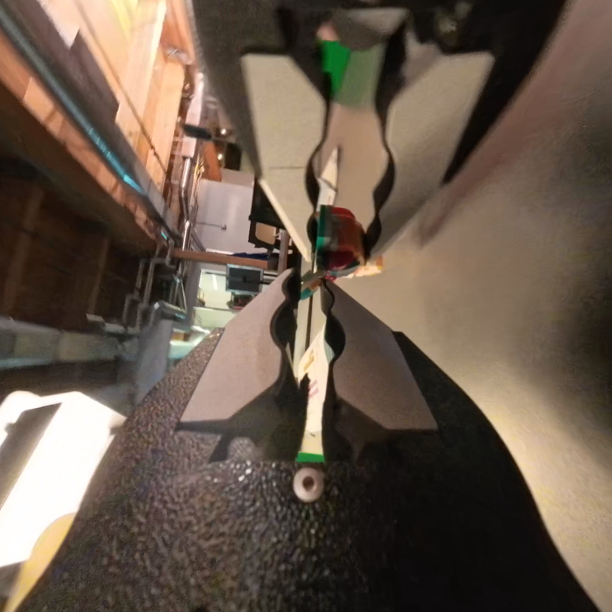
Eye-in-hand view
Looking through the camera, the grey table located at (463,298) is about 12.6 centimeters away.
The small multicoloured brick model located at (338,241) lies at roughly 12.8 centimeters from the camera.
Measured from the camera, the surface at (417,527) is 4.4 centimeters away.
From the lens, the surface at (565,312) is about 8.3 centimeters away.
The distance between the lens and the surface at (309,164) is 10.5 centimeters.
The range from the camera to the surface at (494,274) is 11.0 centimeters.
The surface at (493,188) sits 11.5 centimeters from the camera.
